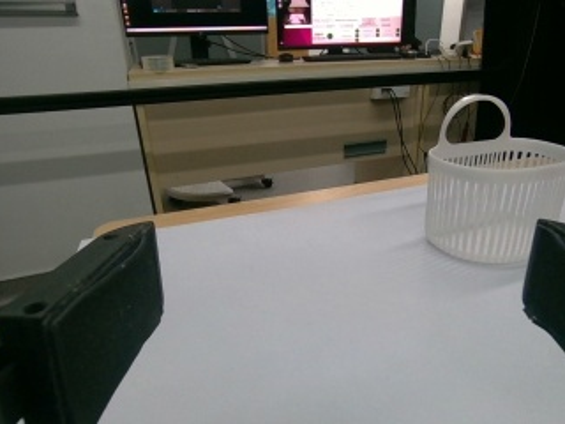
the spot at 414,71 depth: 1.57 m
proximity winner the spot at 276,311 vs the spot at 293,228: the spot at 276,311
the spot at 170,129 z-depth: 1.41 m
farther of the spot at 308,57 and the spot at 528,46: the spot at 308,57
